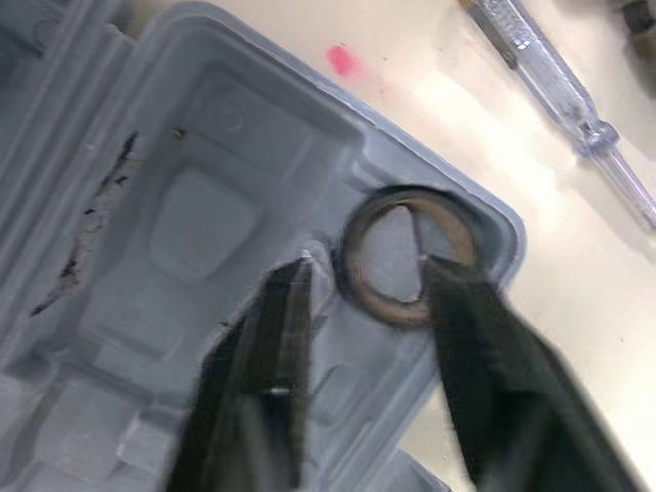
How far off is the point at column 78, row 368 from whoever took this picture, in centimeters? Around 12.2 centimeters.
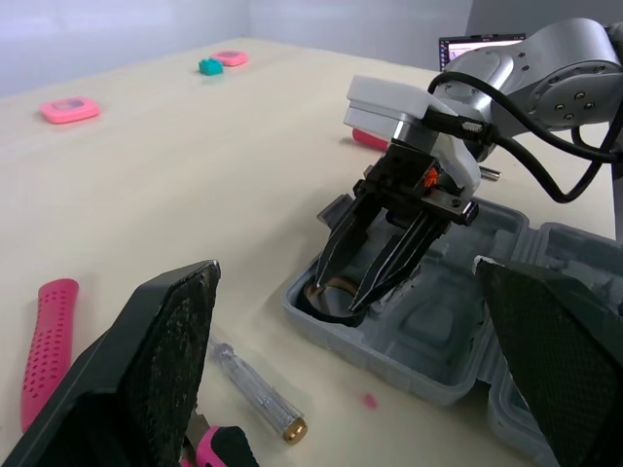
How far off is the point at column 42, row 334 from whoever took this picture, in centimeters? Around 21.8 centimeters.
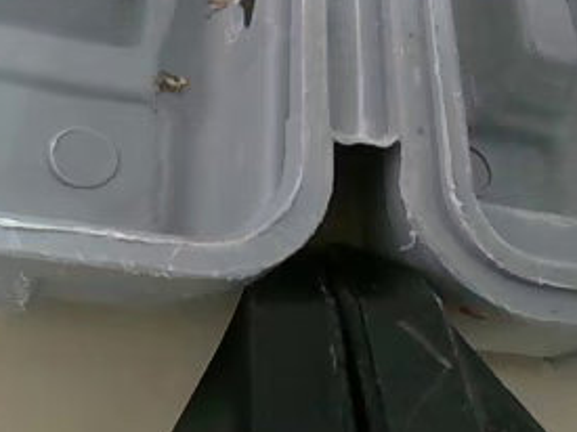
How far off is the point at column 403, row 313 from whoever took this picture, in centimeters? Around 7.7 centimeters.
